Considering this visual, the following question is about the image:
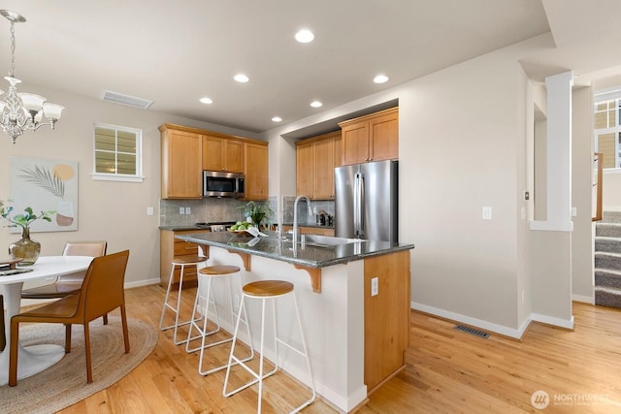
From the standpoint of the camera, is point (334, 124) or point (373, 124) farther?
point (334, 124)

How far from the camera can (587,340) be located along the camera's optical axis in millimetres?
2619

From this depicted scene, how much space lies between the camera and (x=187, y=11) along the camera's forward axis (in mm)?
2230

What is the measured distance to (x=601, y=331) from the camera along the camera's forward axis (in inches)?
111

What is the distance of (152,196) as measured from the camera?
15.2 feet

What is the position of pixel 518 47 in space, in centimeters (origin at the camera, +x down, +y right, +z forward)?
(-145, 190, 267)

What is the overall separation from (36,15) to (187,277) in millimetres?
3327

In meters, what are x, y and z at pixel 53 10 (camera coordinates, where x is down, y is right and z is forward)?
(-1.48, -1.93, 2.20)

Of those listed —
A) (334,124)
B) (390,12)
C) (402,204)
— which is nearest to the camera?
(390,12)

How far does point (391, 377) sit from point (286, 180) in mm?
4081

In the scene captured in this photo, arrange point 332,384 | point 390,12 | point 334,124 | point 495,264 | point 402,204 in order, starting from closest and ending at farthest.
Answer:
point 332,384 < point 390,12 < point 495,264 < point 402,204 < point 334,124

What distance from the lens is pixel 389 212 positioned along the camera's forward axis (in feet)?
11.5

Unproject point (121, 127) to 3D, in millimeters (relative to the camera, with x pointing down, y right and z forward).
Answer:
(-1192, -2828, 4383)

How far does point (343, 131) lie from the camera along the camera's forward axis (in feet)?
14.4

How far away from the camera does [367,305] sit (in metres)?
1.85

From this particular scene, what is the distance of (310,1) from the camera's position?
2.14 metres

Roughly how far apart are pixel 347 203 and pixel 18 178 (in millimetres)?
4072

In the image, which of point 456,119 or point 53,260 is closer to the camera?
point 53,260

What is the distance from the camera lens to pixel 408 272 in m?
2.24

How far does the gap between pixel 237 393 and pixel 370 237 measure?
91.3 inches

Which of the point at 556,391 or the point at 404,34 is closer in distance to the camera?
the point at 556,391

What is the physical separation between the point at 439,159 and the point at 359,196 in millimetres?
1030

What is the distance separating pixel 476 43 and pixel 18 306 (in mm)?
4438
